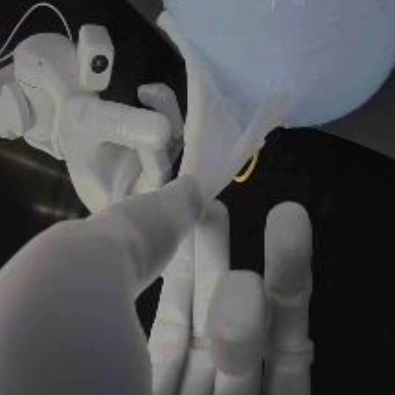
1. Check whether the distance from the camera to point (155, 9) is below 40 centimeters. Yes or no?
No.
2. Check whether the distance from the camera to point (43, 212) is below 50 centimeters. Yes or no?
No.
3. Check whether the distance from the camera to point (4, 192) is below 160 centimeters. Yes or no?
Yes.
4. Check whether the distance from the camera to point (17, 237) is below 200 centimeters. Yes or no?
Yes.
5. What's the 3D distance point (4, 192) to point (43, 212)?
Roughly 21.2 centimeters.
